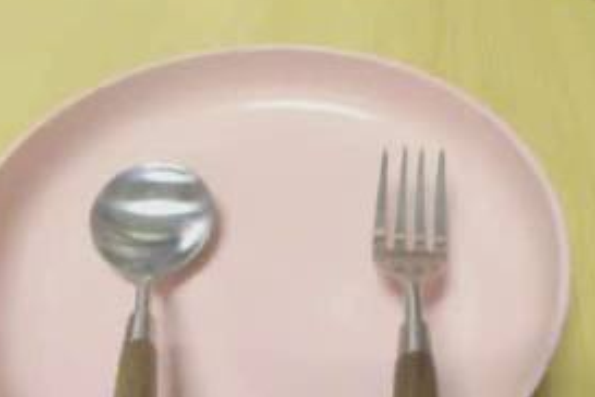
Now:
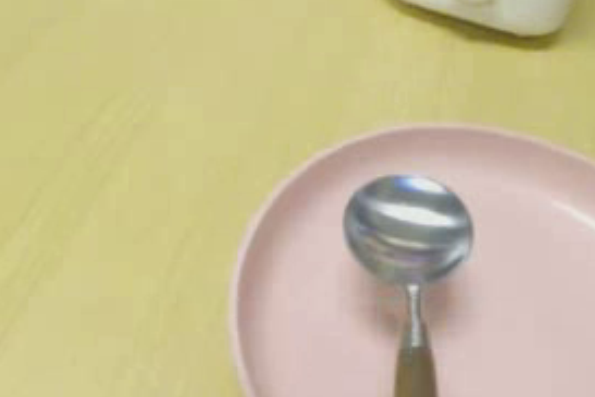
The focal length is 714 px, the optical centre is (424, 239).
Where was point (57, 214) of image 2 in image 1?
out of view
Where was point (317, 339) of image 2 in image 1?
[67, 291]
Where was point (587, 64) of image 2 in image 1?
out of view
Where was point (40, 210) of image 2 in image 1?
out of view
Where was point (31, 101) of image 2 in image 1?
out of view
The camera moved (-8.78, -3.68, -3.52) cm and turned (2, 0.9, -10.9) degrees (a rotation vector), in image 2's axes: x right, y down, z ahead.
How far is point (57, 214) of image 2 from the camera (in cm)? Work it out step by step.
In image 1: out of view, so can't triangulate
Estimated depth ~ 27.2 cm
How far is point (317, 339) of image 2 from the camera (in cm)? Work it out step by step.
In image 1: (67, 291)
Lens distortion: too large to triangulate
Estimated depth ~ 25.4 cm
